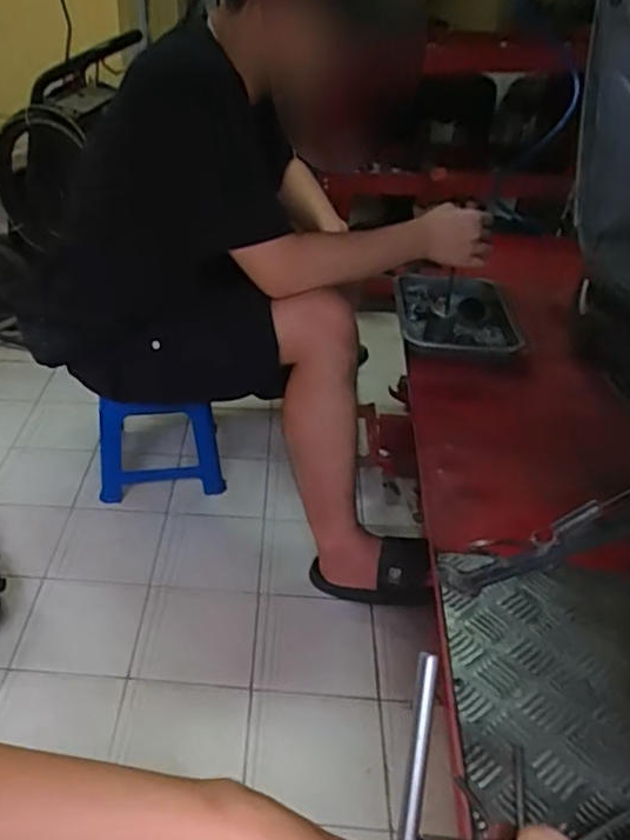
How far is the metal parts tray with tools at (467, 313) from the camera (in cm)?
132.2
